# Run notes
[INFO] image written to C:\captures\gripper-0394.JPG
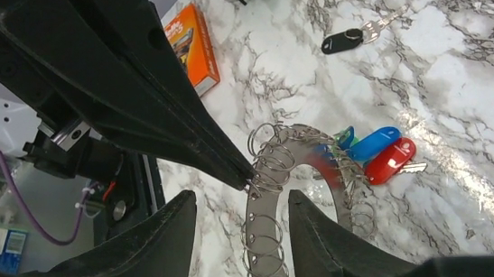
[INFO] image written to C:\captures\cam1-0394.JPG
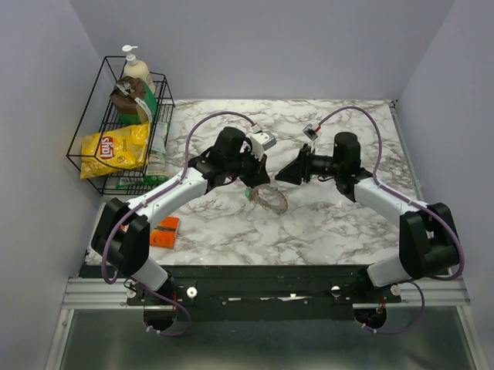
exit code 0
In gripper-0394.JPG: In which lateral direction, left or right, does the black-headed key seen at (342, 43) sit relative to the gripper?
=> Right.
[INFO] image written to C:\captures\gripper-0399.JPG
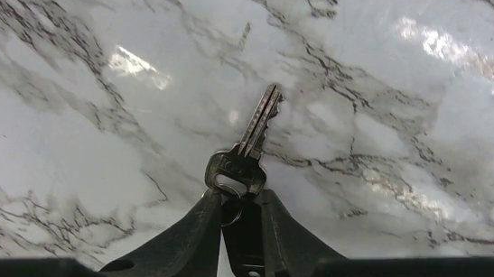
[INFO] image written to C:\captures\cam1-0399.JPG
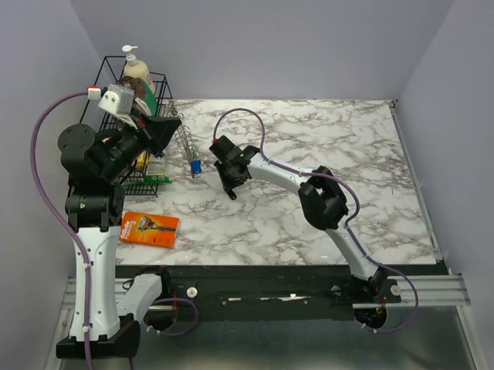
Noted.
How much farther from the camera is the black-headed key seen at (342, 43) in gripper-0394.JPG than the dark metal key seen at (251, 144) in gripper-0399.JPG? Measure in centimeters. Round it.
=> 23 centimeters.
